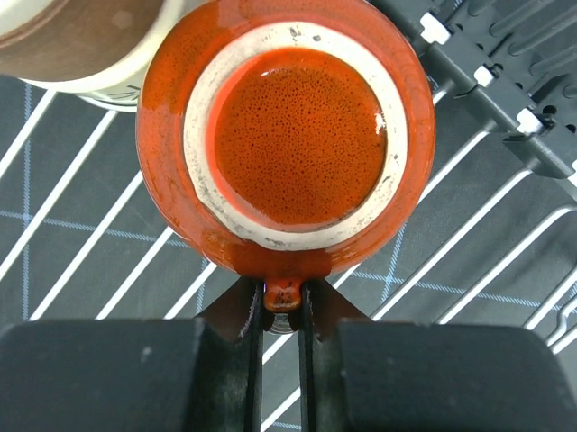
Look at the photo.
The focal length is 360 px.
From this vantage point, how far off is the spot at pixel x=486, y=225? 18.8 centimetres
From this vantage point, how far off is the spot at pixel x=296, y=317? 11.0 centimetres
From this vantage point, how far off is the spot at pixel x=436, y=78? 12.1 centimetres
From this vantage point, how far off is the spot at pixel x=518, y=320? 20.0 centimetres
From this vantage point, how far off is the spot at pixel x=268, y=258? 9.6 centimetres
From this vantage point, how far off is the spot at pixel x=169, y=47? 8.3 centimetres
